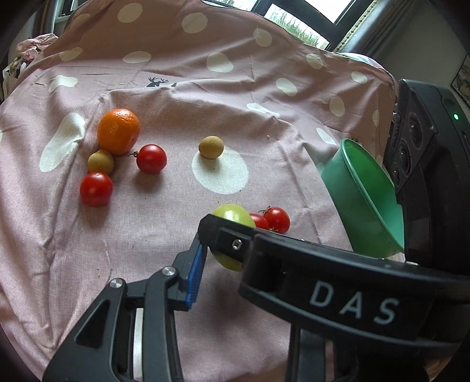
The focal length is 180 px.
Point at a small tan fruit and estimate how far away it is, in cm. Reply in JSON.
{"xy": [211, 146], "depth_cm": 19.0}
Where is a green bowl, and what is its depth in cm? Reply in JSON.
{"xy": [361, 190], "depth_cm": 16.0}
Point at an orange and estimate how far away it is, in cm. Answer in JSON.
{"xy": [118, 132], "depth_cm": 13.1}
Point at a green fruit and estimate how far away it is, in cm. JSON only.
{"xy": [234, 212], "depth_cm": 11.8}
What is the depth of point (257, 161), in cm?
23.0
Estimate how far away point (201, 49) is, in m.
0.33
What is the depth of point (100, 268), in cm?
9.7
